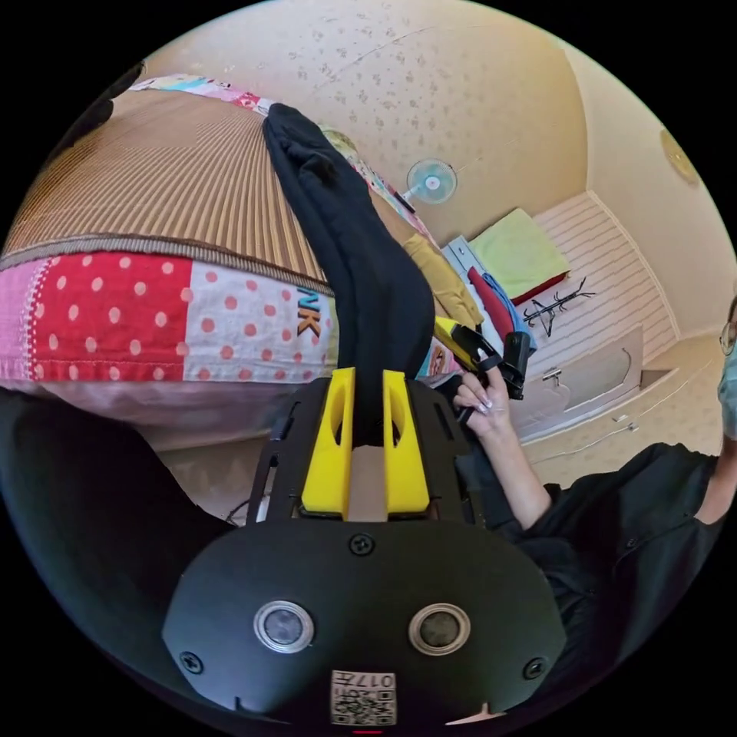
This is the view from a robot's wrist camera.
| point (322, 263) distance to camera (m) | 0.24 |
